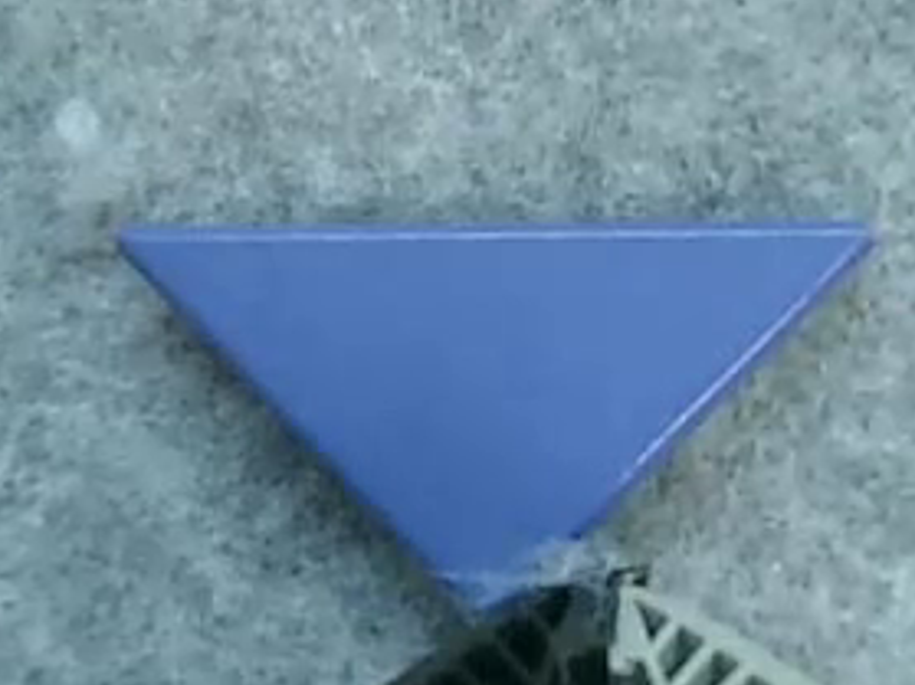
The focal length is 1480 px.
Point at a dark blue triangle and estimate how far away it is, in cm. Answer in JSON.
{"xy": [500, 362], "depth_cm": 12.2}
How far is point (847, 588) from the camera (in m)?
0.125
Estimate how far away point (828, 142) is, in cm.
12.7
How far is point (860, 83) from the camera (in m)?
0.127
